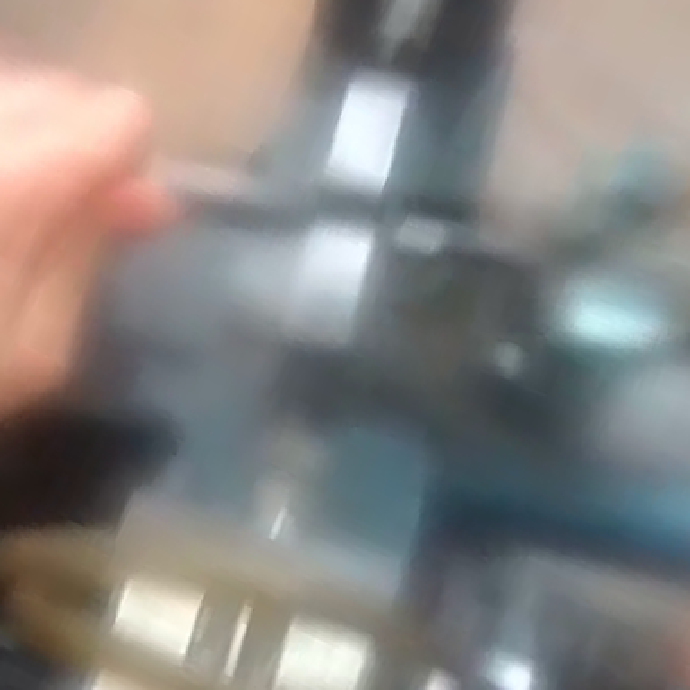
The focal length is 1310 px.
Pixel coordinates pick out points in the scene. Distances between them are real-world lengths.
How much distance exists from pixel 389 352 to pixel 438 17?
0.292 ft

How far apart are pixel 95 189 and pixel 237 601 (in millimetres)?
105

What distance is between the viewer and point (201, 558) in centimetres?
25.1

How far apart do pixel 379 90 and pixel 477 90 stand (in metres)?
0.056

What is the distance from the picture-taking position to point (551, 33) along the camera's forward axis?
1.935ft

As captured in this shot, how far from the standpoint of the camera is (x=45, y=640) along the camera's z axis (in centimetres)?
24.8

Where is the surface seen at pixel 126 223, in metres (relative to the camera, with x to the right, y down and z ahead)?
(-0.052, -0.029, 0.306)

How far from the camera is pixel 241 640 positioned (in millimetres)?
247

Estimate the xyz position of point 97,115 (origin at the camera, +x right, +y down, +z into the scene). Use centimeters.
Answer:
(-5.8, -5.4, 30.3)

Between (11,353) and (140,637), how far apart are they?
81 mm

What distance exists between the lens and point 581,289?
291 mm

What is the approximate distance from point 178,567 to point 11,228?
87 millimetres

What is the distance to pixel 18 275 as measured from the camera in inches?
11.39

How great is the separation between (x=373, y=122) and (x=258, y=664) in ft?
0.438

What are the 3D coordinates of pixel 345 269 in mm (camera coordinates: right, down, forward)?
(0, -17, 295)

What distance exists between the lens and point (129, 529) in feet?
0.822

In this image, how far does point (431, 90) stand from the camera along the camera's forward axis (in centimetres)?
34.8

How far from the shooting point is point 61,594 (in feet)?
0.819
